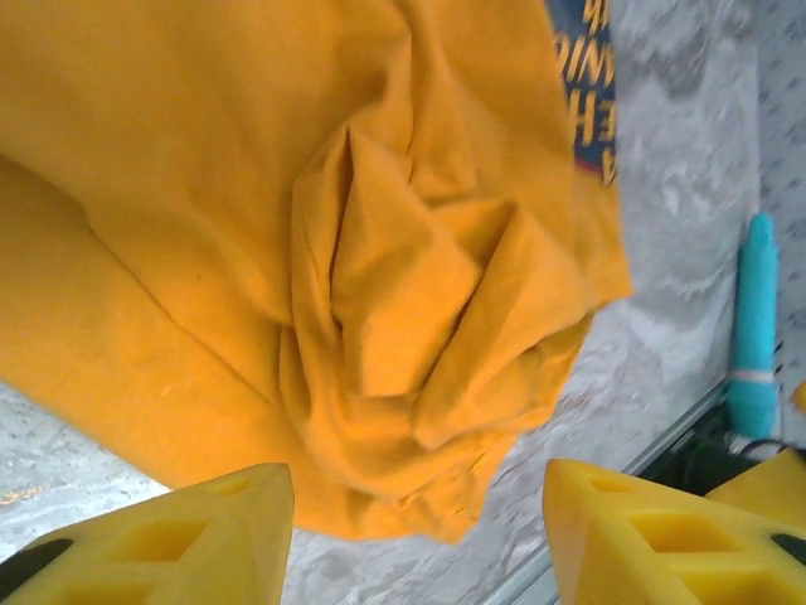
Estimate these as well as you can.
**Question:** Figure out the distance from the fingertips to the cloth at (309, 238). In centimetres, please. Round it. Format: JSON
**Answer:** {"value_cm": 10}

